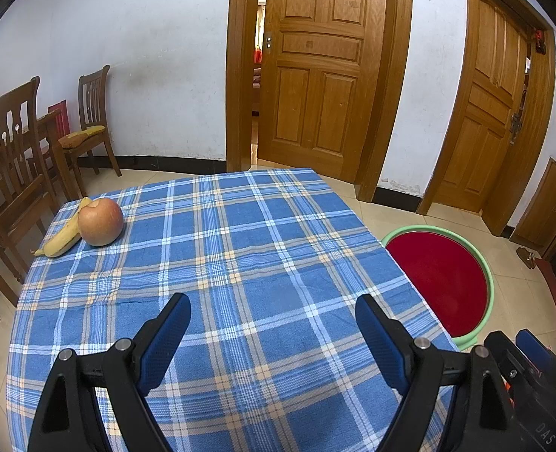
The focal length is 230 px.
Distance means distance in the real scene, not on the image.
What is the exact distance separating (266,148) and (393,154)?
0.95 metres

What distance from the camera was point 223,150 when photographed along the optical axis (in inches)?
56.81

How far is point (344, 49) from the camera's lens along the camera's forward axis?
1.09 meters

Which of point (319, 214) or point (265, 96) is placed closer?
point (319, 214)

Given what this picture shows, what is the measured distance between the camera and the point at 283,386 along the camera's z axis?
0.17m

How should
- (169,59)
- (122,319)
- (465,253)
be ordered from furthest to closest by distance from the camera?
(169,59) > (465,253) > (122,319)

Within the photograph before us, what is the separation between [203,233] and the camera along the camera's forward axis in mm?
311

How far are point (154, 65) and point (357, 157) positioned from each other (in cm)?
152.0

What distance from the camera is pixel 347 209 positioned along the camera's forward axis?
0.39 meters

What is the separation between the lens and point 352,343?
0.667 ft

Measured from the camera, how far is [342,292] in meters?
0.25

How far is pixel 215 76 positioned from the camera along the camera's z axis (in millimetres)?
1124

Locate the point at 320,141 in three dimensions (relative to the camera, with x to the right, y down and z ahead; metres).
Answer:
(0.298, -0.600, 1.550)

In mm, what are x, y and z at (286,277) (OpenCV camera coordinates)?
(10, 60, 264)

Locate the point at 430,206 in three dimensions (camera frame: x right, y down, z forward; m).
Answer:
(1.069, -0.146, 1.374)

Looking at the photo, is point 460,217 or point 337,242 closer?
point 337,242

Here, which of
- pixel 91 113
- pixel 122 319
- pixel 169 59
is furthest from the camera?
pixel 91 113

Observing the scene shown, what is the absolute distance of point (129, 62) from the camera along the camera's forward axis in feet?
3.46

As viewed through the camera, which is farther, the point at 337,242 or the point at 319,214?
the point at 319,214

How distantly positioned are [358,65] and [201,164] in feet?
4.07

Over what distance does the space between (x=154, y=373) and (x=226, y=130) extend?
1.46 metres

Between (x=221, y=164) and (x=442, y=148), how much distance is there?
57.06 inches

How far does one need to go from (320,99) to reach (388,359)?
1.60 metres
